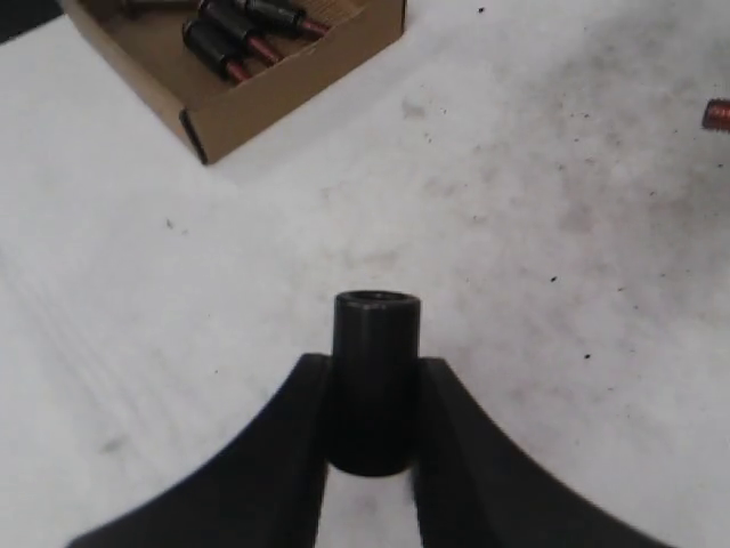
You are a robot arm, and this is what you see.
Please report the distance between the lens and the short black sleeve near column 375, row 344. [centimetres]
about 11.2 centimeters
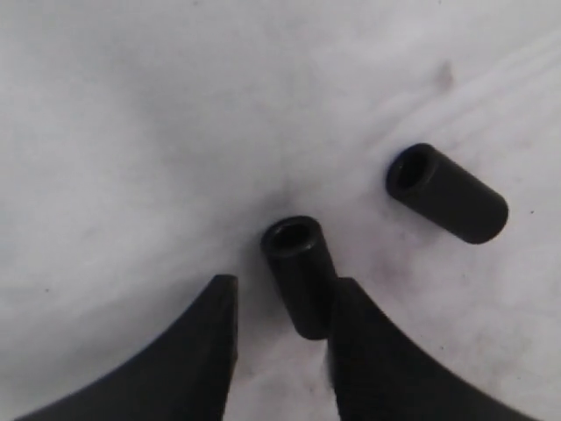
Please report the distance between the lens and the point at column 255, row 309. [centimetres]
about 13.5 centimeters
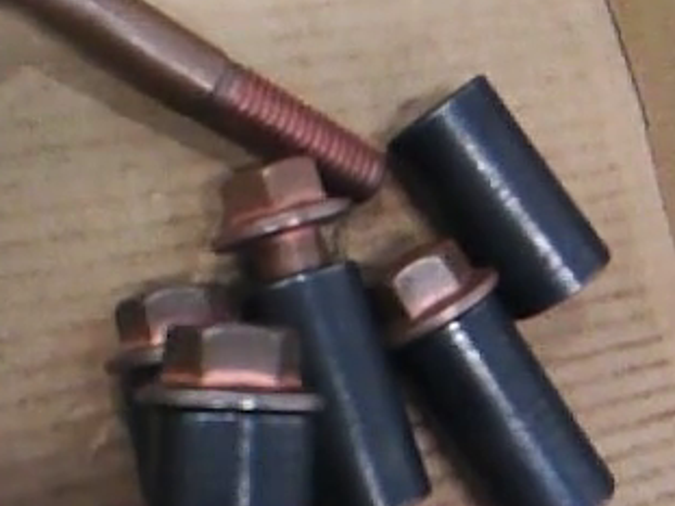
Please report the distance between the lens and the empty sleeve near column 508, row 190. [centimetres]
about 15.0 centimeters
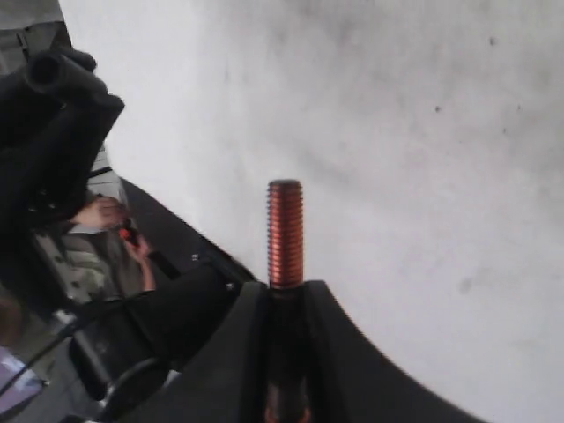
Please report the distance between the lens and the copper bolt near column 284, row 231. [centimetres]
about 10.6 centimeters
